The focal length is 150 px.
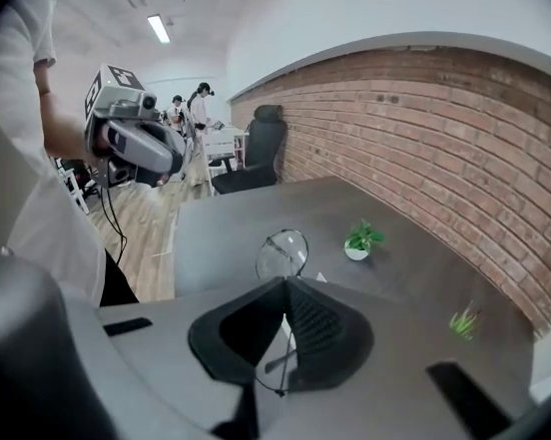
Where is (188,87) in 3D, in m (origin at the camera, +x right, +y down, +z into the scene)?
(-2.517, -3.576, 2.912)

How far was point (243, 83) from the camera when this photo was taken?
1.692m

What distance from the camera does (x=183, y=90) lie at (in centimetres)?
291.0

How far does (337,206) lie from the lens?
1.846 ft

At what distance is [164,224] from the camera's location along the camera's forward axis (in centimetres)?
154.7

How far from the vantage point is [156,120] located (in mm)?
156

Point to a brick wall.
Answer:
[441, 142]

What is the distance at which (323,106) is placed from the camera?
758 millimetres

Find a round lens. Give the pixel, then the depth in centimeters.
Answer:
(283, 252), 14.5 centimeters

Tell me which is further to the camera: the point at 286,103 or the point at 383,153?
the point at 286,103

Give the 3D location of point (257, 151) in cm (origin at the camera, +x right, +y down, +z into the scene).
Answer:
(-19.5, -69.7, 142.4)

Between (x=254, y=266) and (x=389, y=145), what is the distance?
0.703m

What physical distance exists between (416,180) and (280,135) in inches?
45.50

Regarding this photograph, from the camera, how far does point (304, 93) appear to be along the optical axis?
2.851ft

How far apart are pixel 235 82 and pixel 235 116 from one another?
1.135 meters

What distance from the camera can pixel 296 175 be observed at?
4.159 ft

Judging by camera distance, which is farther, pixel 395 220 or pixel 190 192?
pixel 190 192

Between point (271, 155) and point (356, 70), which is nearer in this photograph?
point (356, 70)

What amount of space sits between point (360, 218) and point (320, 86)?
87.6cm
